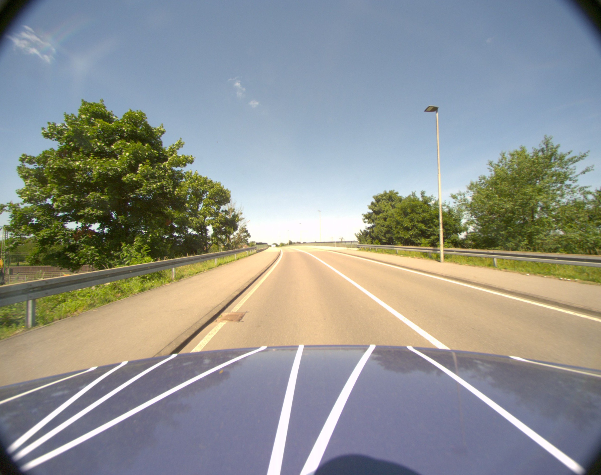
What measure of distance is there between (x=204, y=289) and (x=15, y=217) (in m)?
11.0

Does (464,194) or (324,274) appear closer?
(324,274)

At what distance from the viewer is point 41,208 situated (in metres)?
9.17

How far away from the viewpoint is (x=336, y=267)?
39.4 ft

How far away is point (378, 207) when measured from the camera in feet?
86.6

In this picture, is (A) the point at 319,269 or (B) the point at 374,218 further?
(B) the point at 374,218

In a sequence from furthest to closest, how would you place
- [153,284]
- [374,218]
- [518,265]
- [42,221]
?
[374,218] > [42,221] > [518,265] > [153,284]

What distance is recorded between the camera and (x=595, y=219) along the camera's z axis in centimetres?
981

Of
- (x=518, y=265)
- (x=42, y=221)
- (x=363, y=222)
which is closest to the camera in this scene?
(x=518, y=265)

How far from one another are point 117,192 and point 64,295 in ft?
30.3

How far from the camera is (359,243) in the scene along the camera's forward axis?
1156 inches

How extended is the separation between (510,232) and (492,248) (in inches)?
129

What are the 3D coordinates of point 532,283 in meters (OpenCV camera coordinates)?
(7.02, 1.33, 6.43)

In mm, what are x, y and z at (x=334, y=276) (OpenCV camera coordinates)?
(1413, 1586, 9213)

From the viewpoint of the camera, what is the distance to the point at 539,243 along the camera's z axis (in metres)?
10.4

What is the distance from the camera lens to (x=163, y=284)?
7428 millimetres

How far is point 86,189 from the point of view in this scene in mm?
10557

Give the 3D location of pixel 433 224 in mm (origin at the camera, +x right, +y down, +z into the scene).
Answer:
(11004, -1262, 17557)

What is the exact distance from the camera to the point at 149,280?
23.4 ft

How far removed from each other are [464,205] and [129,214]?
62.6 ft

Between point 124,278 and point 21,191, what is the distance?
859 centimetres

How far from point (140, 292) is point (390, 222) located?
19997 mm

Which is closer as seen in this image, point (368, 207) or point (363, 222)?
point (368, 207)
